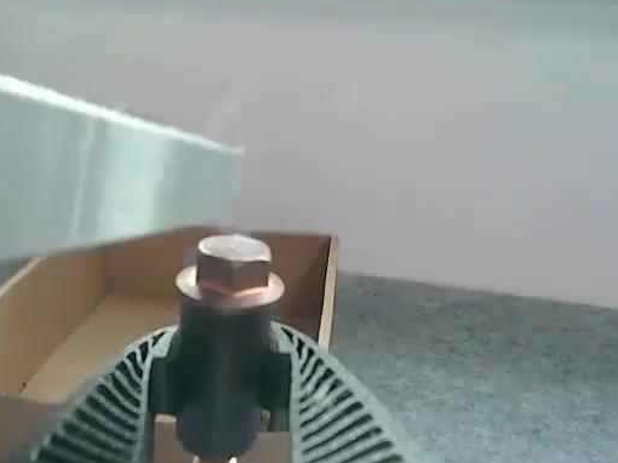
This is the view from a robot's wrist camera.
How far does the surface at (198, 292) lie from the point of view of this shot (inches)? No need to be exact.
Roughly 4 in
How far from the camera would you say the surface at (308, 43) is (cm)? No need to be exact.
Roughly 40 cm
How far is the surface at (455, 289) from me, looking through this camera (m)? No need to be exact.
Roughly 0.48 m
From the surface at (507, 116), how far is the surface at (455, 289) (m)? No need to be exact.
Roughly 0.15 m
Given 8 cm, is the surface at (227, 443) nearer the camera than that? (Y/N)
N
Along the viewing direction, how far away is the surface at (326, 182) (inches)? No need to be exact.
Roughly 17 in
